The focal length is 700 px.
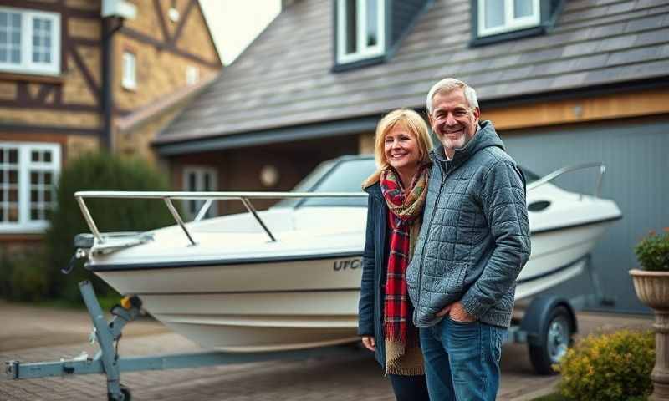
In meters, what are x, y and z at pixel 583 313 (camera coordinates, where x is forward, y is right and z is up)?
(9.15, 3.25, -1.48)

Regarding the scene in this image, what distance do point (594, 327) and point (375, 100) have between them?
4714 mm

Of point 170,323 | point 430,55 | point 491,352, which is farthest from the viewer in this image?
point 430,55

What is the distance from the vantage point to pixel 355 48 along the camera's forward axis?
40.2 ft

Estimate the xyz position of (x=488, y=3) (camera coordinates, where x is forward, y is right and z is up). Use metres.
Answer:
(10.27, 2.27, 2.89)

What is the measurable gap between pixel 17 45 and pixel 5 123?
1.53 metres

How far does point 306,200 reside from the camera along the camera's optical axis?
21.1 ft

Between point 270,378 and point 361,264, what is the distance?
1.60m

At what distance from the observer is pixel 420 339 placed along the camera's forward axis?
117 inches

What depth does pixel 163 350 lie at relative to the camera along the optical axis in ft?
24.4

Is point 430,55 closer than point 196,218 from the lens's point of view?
No

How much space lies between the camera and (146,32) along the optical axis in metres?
15.3

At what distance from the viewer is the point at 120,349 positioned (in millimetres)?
7418

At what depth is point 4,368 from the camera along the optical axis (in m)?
4.89

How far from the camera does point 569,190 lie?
896 cm

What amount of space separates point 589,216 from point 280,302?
3579 millimetres

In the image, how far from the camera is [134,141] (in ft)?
46.4

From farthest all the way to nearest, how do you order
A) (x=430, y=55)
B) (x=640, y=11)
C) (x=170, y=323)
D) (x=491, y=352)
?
(x=430, y=55)
(x=640, y=11)
(x=170, y=323)
(x=491, y=352)

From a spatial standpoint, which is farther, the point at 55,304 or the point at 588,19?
the point at 55,304

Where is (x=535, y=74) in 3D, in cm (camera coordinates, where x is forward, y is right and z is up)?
(911, 262, 164)

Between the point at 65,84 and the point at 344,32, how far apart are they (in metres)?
5.75

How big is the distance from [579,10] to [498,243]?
8092 mm

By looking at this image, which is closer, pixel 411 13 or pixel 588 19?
pixel 588 19
